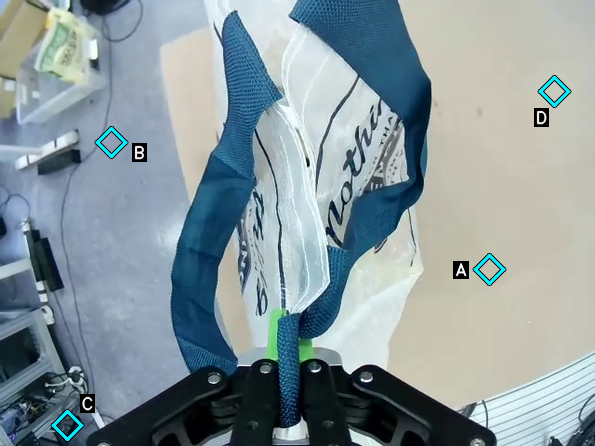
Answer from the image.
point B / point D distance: 146 centimeters
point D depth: 32 centimeters
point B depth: 121 centimeters
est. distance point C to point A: 218 centimeters
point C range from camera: 140 centimeters
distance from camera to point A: 38 centimeters
